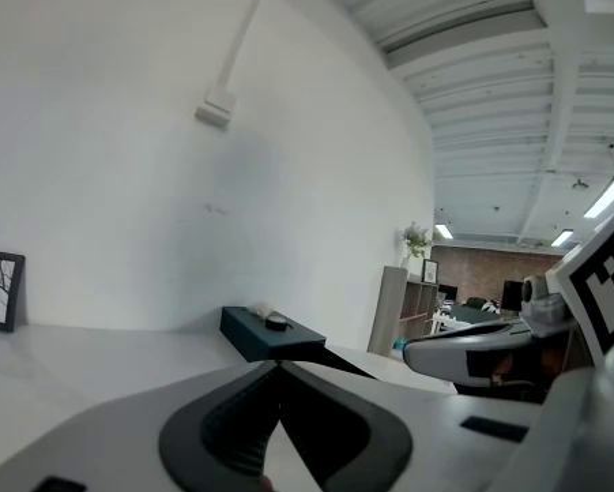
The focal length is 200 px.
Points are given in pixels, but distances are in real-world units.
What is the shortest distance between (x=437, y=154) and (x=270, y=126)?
8.777 feet

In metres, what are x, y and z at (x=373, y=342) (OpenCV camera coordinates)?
(0.378, 0.524, 1.055)

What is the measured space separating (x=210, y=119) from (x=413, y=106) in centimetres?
178.9

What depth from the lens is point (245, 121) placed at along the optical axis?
523 millimetres

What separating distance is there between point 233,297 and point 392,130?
51.70 inches

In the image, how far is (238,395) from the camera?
2.50 inches

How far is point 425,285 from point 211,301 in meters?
1.383

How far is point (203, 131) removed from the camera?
1.455ft

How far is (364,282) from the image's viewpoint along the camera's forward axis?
97.4 cm

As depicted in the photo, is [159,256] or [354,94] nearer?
[159,256]

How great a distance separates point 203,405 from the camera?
2.05 inches

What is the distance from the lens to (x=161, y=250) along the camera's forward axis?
0.391 meters

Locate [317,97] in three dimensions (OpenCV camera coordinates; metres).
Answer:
(0.056, -0.578, 0.721)

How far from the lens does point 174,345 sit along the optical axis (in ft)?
1.140

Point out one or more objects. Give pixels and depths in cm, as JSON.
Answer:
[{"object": "box", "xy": [267, 335], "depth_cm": 36.6}]

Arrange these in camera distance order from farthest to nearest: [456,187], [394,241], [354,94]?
1. [456,187]
2. [394,241]
3. [354,94]

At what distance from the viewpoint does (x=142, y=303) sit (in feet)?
1.175

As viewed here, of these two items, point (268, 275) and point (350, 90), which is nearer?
point (268, 275)
